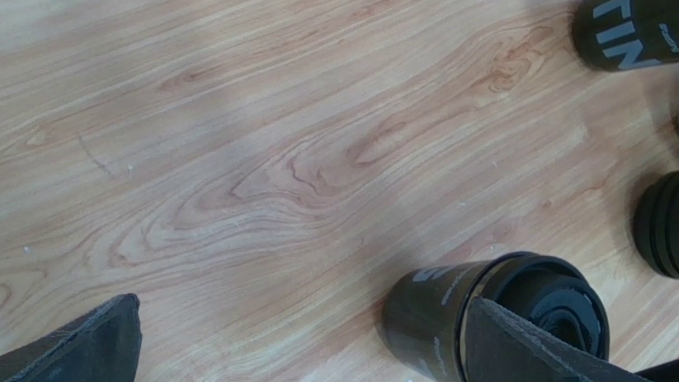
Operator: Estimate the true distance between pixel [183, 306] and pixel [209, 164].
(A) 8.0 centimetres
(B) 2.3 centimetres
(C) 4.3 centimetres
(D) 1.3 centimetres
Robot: A
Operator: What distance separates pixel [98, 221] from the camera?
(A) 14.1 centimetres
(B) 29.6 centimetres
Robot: B
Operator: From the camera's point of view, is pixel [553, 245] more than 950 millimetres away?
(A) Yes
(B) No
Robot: B
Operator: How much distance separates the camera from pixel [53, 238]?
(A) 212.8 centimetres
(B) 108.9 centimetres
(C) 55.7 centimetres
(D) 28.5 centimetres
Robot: D
